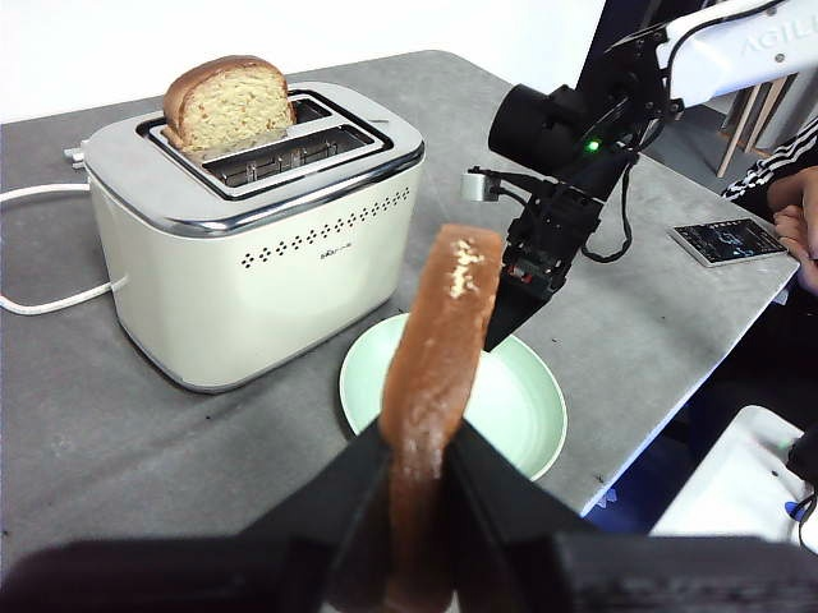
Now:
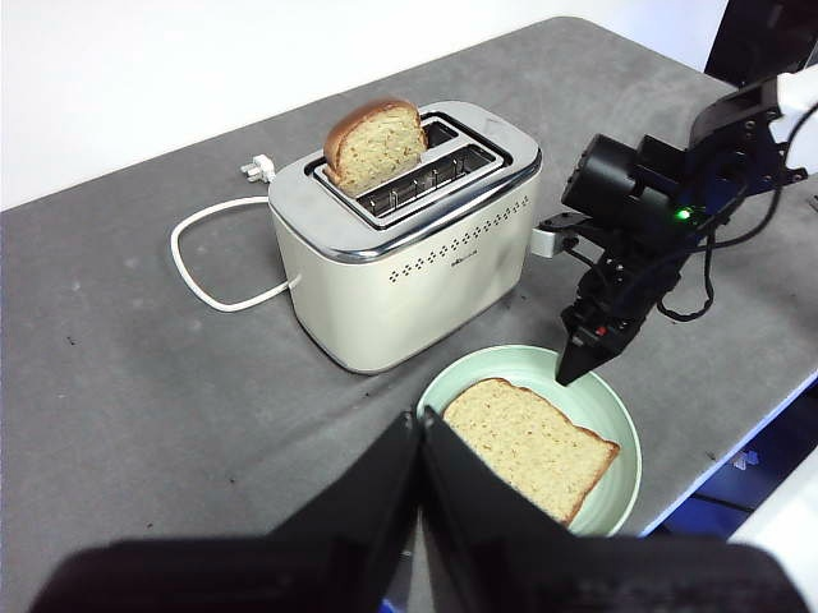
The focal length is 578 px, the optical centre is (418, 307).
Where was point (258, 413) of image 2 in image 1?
[55, 442]
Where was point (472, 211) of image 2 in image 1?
[347, 192]
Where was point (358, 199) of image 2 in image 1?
[205, 165]
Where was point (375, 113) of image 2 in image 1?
[231, 68]
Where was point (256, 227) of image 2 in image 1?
[77, 220]
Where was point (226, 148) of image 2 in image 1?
[49, 132]
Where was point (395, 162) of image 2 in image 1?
[255, 135]
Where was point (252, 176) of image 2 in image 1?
[78, 162]
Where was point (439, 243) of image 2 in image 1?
[306, 225]
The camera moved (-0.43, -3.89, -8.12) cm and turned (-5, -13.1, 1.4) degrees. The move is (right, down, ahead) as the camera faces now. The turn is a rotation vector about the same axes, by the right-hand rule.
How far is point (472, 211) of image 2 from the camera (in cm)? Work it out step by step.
Same point in image 1: (347, 192)
Lens distortion: small
Corrected for the turn = (347, 192) rotated by (5, 13.1, -1.4) degrees = (476, 139)
Parallax in y = 139 - 211 = -72 px
Pixels from centre = 139 - 307 = -168 px
Depth = (focal length × move down - pixels from centre × move ahead) / parallax = (578 × (-3.89) - (-168) × (-8.12)) / (-72) = (-2248.42 - 1364.16) / (-72) = -3612.58 / (-72) = 50.2 cm
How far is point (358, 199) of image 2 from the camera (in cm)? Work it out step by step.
Same point in image 1: (205, 165)
Lens distortion: small
Corrected for the turn = (205, 165) rotated by (5, 13.1, -1.4) degrees = (339, 123)
Parallax in y = 123 - 199 = -76 px
Pixels from centre = 123 - 307 = -184 px
Depth = (focal length × move down - pixels from centre × move ahead) / parallax = (578 × (-3.89) - (-184) × (-8.12)) / (-76) = (-2248.42 - 1494.08) / (-76) = -3742.5 / (-76) = 49.2 cm
